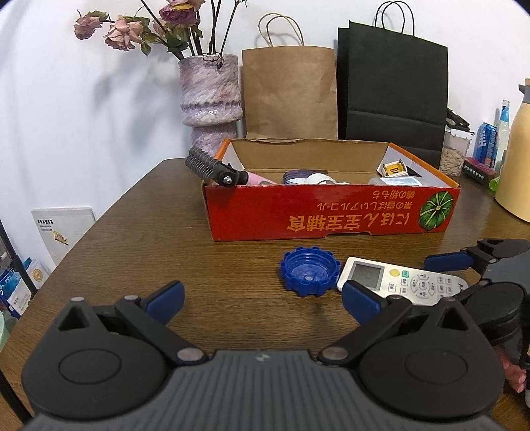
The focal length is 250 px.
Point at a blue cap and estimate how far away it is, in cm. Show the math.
Location: (308, 271)
Endpoints: (280, 272), (339, 270)
Size in the image = √((339 − 280)² + (272 − 270)²) = 59 px
True size ≈ 5.1 cm
Depth = focal length × true size ÷ size in the image = 250 × 5.1 ÷ 59 = 21.6 cm
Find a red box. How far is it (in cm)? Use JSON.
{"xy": [241, 213], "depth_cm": 25.6}
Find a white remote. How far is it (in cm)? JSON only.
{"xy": [424, 287], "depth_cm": 17.6}
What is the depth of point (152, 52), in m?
0.469
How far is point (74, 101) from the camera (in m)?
0.514
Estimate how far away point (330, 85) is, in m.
0.454
